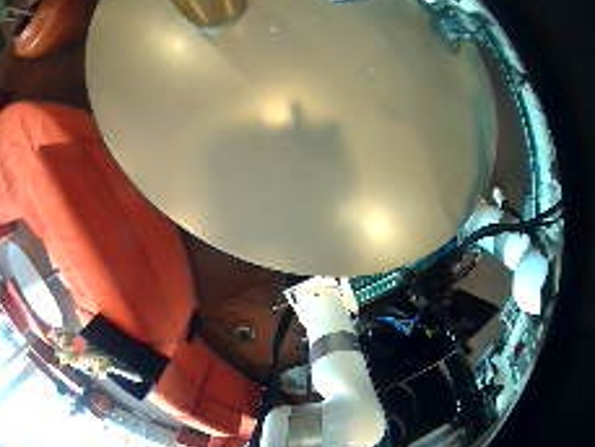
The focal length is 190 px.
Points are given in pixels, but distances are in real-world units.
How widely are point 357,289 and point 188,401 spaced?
133.2 cm

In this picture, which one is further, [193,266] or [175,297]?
[193,266]

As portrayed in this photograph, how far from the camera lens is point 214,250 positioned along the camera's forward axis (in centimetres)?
108.7

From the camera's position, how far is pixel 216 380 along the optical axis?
1164 millimetres

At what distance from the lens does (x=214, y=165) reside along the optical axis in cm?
26.6

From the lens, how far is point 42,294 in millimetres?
544

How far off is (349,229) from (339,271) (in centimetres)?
7.6

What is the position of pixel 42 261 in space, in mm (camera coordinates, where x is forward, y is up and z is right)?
(594, -318, -1894)

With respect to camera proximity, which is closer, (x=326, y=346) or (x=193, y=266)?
(x=326, y=346)

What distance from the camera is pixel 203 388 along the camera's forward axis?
1022 mm

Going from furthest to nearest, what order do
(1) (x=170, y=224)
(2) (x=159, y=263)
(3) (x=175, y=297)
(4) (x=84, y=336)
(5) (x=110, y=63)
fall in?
1. (1) (x=170, y=224)
2. (3) (x=175, y=297)
3. (2) (x=159, y=263)
4. (4) (x=84, y=336)
5. (5) (x=110, y=63)

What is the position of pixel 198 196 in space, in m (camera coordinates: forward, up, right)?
(0.276, 0.045, -0.151)

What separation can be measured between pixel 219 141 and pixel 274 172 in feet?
0.31

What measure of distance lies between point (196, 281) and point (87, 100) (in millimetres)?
1590

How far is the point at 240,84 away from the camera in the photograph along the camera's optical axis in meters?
0.24

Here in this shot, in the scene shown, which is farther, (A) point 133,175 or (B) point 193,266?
(B) point 193,266

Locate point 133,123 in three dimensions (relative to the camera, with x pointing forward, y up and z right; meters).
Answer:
(0.216, 0.174, -0.248)

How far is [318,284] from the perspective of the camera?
423 millimetres

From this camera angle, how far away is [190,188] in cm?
27.0

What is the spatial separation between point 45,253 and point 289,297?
76.22 inches

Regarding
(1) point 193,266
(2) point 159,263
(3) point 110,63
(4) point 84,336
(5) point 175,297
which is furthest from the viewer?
(1) point 193,266

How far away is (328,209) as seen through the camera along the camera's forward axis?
0.31 m

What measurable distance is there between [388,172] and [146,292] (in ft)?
2.81
